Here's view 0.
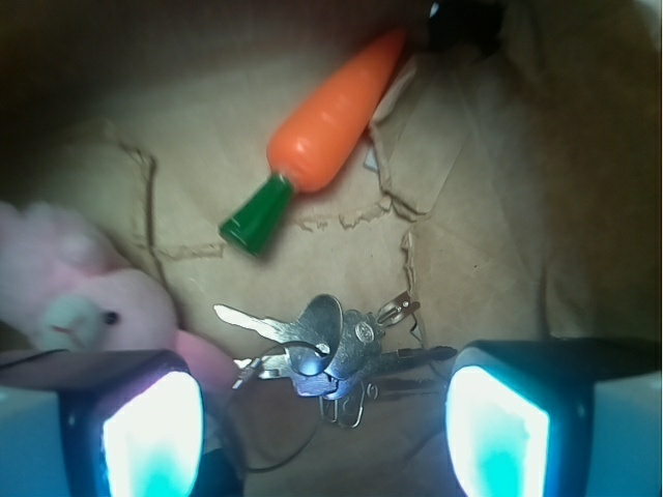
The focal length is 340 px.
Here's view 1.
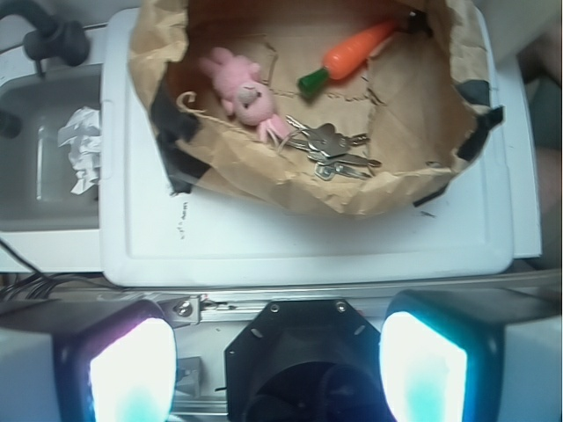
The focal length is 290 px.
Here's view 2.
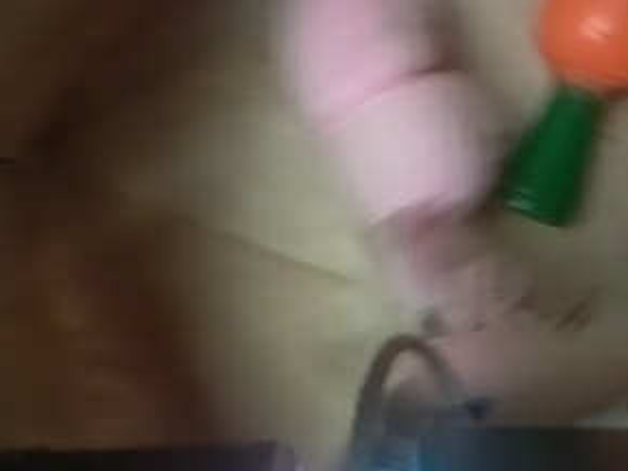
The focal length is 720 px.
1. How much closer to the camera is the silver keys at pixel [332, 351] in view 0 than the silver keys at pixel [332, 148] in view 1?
145 mm.
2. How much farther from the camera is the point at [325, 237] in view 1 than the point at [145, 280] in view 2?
71 mm.
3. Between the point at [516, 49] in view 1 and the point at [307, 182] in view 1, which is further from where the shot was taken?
The point at [516, 49] in view 1.
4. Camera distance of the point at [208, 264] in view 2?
210 mm.
